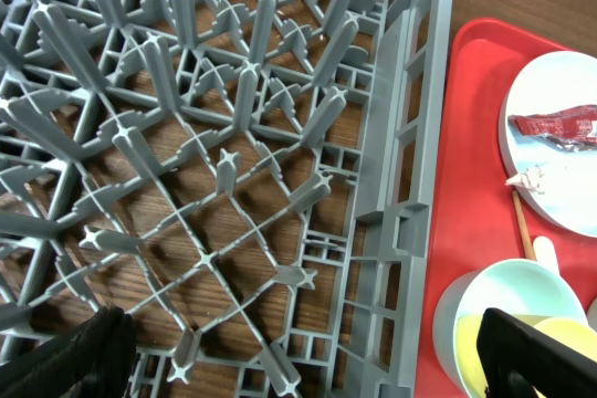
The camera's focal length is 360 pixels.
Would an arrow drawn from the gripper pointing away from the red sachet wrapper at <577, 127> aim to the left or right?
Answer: Left
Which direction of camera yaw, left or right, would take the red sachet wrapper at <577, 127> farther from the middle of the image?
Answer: Left
